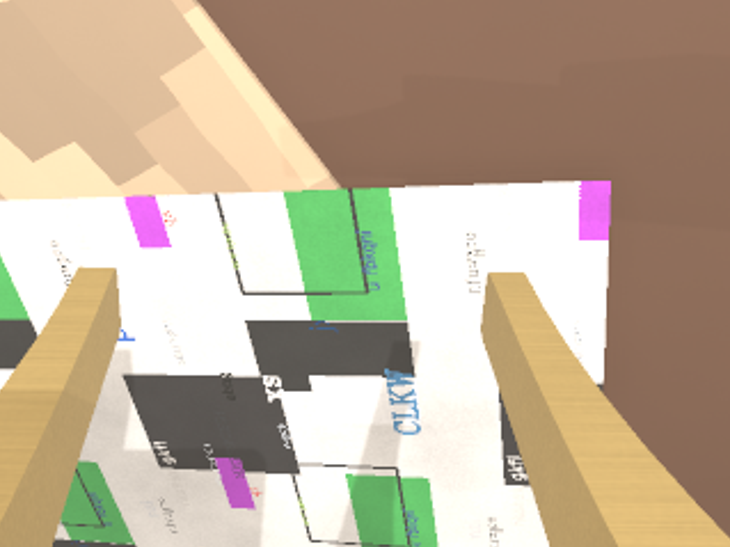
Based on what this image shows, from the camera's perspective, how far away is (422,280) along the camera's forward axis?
7.98 inches

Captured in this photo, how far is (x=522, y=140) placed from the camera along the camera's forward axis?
0.179 m

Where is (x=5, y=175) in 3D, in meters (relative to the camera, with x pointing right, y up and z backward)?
(-0.082, 0.022, -0.200)

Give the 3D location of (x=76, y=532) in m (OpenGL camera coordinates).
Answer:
(-0.094, -0.084, -0.292)

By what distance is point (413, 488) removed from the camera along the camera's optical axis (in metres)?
0.251

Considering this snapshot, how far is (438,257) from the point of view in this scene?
19.8cm

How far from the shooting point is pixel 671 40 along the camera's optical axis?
6.37 inches

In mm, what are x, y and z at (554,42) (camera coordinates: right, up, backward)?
(34, 42, -165)

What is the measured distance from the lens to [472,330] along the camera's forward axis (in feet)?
0.690

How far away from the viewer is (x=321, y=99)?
179mm

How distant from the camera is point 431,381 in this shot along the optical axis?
0.731ft

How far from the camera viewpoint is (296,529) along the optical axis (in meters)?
0.272
